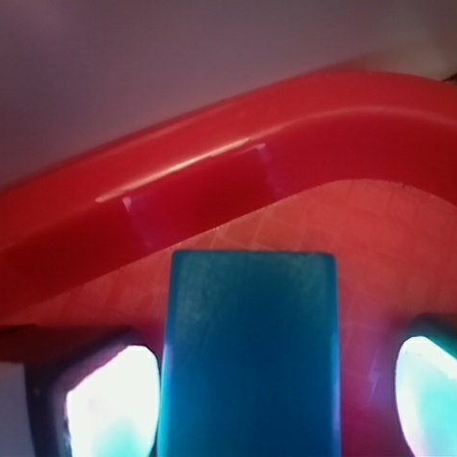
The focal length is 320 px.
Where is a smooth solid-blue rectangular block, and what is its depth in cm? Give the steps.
Location: (250, 387)
Opposite edges: (164, 354), (338, 354)
Size in pixels = 338 - 164 = 174 px
True size ≈ 3.1 cm
Depth = focal length · true size / size in pixels = 320 · 3.1 / 174 = 5.7 cm
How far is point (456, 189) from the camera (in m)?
0.070
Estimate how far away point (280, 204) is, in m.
0.073
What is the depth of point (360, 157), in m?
0.069
